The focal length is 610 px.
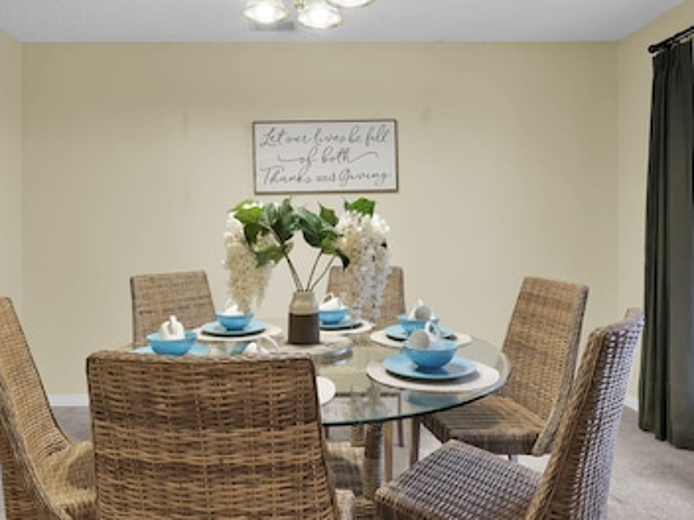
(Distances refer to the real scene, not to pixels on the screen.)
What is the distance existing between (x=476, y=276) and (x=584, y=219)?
82cm

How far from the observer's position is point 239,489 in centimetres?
110

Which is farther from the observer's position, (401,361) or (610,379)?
(401,361)

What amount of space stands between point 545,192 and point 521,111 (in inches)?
22.0

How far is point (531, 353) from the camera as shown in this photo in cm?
241

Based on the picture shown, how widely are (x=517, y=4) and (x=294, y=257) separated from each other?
2.00 metres

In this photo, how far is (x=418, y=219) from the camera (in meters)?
4.01

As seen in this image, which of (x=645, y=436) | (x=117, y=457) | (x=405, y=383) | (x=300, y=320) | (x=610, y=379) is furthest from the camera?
(x=645, y=436)

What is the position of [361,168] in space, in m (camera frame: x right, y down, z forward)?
(0.09, -0.61, 3.96)

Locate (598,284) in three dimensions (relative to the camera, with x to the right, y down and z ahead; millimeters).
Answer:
(1656, 152, 4118)

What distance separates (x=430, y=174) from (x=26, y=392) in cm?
283

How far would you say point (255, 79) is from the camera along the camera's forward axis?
3899 mm

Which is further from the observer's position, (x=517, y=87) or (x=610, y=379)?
(x=517, y=87)

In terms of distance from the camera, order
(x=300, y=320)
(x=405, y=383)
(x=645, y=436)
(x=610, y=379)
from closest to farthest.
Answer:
(x=610, y=379)
(x=405, y=383)
(x=300, y=320)
(x=645, y=436)

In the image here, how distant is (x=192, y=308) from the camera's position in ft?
9.49

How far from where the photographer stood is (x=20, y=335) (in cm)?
185

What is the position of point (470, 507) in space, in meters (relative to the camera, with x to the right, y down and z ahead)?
(0.31, 0.62, 1.59)

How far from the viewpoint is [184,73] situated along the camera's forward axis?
387 centimetres

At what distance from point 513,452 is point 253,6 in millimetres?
1766

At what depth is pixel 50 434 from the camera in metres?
1.94

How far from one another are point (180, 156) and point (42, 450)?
242cm

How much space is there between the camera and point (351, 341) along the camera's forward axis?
2.27 m

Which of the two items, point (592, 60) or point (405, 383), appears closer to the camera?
point (405, 383)
